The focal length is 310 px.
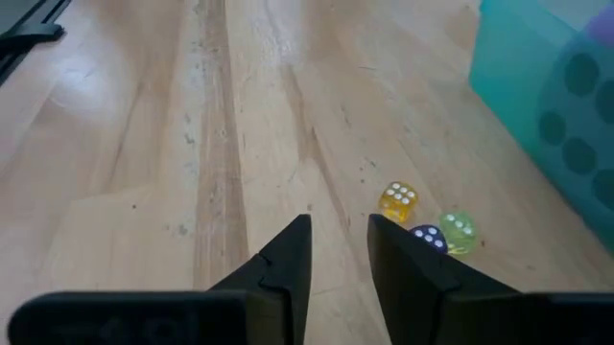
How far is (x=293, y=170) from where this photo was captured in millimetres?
174

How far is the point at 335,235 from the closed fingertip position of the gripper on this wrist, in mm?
37

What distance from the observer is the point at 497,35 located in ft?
0.583

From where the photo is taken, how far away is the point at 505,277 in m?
0.125

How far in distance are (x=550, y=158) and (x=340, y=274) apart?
0.120m

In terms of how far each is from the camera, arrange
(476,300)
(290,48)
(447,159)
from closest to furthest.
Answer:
(476,300) → (447,159) → (290,48)

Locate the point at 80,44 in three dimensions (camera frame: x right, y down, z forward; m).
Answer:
(-0.222, -0.125, 0.299)

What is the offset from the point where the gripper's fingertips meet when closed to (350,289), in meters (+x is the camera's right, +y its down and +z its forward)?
(0.007, 0.030, 0.017)

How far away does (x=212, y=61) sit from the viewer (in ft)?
0.867

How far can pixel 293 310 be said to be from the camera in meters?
0.065

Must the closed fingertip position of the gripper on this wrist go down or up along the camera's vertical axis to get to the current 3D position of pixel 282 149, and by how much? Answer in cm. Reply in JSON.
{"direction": "up", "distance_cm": 3.2}

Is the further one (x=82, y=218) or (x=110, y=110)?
(x=110, y=110)

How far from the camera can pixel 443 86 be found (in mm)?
217

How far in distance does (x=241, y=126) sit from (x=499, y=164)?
0.503ft

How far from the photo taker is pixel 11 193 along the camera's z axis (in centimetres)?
17.5

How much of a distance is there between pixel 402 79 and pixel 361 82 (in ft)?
0.099

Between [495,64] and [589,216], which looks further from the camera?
[495,64]

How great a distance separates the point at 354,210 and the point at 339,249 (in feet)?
0.074

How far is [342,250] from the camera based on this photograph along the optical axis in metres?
0.139

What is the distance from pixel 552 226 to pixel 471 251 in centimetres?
4.1

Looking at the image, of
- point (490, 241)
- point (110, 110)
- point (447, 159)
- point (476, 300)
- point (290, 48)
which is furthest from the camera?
point (290, 48)

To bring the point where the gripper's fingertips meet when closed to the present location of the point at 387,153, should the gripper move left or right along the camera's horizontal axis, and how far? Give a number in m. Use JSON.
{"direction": "right", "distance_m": 0.034}

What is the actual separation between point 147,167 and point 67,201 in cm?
4.4

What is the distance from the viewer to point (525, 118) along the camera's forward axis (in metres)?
0.166

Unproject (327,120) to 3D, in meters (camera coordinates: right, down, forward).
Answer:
(0.013, -0.034, 0.202)

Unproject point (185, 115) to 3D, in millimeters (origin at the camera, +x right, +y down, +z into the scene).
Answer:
(-85, -40, 215)
